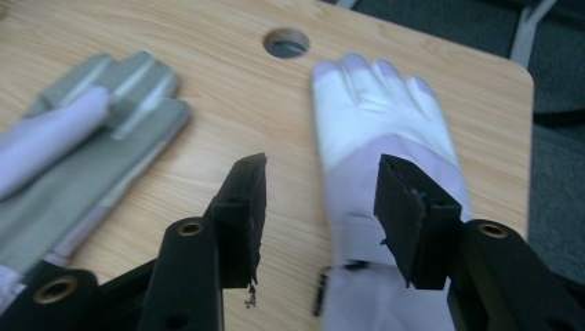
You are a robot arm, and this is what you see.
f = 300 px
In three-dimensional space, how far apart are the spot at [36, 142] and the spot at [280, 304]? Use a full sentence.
As the crow flies, the spot at [36, 142] to the spot at [280, 304] is 0.188 m.

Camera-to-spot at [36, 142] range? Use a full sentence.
The camera depth at the spot at [36, 142] is 0.190 m.

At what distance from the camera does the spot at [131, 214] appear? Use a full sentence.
From the viewpoint of this photo, the spot at [131, 214] is 0.219 m away.

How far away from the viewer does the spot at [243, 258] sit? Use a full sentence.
The camera sees the spot at [243, 258] at a depth of 0.076 m.

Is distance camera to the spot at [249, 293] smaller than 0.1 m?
No

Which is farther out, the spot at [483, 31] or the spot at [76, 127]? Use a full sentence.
From the camera's viewpoint, the farther of the spot at [483, 31] and the spot at [76, 127] is the spot at [483, 31].

